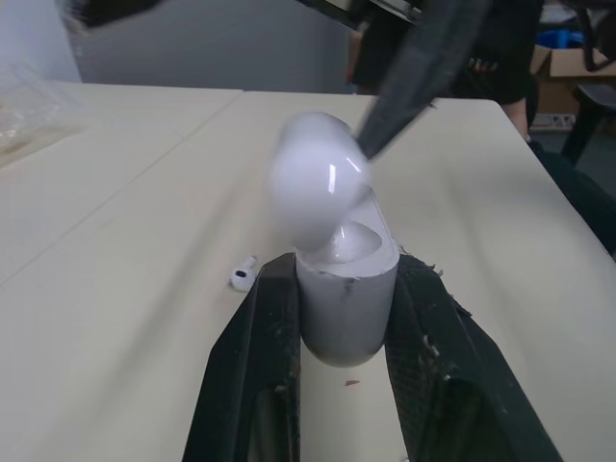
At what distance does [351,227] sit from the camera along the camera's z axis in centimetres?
7.5

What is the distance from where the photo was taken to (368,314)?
2.85 inches

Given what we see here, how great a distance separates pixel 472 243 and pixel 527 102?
2.776ft

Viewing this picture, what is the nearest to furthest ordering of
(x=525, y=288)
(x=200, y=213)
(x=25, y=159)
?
(x=525, y=288), (x=200, y=213), (x=25, y=159)

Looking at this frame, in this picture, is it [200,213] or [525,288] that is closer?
[525,288]

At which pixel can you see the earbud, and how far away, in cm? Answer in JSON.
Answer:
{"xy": [243, 273], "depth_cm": 23.2}

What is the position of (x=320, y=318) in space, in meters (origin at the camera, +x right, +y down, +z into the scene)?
(0.002, 0.017, 0.074)

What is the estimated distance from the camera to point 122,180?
35.2 centimetres

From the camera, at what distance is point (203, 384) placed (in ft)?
0.20

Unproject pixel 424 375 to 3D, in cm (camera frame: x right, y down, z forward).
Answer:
(1.9, 2.4, 6.2)

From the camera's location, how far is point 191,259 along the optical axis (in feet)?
0.82

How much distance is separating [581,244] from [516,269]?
0.213 feet

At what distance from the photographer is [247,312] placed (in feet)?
0.22

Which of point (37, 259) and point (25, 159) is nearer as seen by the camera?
point (37, 259)

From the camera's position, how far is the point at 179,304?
214 mm

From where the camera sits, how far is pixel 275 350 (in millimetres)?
62

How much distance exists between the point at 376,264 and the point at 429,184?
11.25 inches

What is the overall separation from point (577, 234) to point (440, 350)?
274 mm
